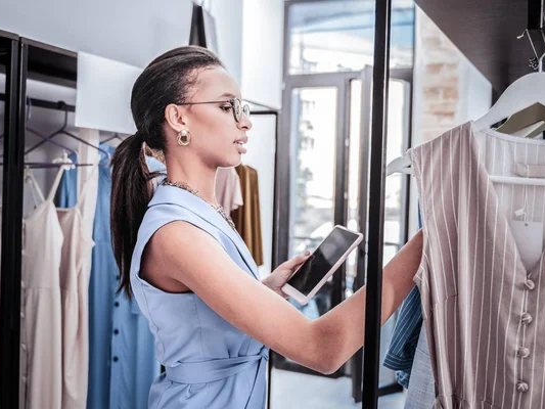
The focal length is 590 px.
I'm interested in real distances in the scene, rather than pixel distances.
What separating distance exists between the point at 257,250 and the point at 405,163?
2.24 meters

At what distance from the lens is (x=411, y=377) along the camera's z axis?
113 centimetres

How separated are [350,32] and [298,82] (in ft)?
1.98

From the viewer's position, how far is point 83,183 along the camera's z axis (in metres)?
2.26

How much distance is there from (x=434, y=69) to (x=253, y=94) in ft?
5.72

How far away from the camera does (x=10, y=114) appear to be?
70.7 inches

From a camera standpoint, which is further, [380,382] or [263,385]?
[380,382]

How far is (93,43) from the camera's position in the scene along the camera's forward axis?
9.50ft

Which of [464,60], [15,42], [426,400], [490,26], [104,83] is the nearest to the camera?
[426,400]

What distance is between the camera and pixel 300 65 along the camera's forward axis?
480 cm

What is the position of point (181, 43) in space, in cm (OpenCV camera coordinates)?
(-54, -95, 351)

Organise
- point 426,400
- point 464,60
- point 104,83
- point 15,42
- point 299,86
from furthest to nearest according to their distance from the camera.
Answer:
point 299,86
point 464,60
point 104,83
point 15,42
point 426,400

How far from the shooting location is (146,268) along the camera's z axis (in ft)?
4.06

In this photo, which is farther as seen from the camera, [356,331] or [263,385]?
[263,385]

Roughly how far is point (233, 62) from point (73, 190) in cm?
96

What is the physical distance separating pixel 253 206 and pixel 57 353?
1.38m

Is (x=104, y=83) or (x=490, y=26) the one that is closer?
(x=490, y=26)

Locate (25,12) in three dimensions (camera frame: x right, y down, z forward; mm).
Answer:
(-1031, -799, 2483)

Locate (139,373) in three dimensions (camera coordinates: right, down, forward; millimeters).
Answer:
(-519, 661, 2325)

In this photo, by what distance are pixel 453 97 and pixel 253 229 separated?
1707 mm

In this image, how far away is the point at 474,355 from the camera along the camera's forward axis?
94cm

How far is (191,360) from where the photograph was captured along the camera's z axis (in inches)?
49.3

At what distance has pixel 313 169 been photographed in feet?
15.5
